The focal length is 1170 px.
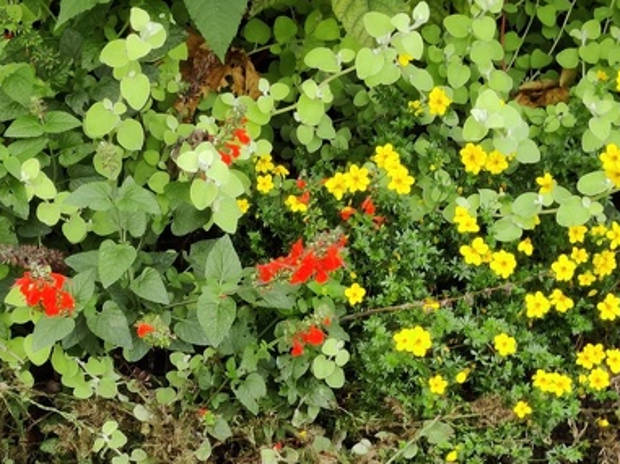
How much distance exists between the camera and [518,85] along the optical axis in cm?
297

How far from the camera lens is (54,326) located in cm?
238

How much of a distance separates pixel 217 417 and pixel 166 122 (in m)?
0.65

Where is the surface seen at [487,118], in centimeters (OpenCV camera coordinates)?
(37, -23, 247)

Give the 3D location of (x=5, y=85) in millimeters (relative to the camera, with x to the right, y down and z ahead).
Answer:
(-626, -301, 2409)

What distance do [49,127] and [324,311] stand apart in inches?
27.2

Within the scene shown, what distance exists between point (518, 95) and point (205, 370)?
3.46ft

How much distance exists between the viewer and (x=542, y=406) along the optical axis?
2537 millimetres

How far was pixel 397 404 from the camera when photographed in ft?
8.57

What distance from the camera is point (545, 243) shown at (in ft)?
8.85

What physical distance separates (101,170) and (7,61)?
1.63 feet

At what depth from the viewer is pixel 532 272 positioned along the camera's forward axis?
2636 millimetres

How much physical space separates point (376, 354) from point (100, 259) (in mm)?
646

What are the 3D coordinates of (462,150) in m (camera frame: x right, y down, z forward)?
(0.33, -0.18, 2.59)

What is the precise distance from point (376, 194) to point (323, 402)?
18.6 inches

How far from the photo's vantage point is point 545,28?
295cm

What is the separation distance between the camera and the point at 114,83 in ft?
8.47

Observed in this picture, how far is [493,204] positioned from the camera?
2.55m
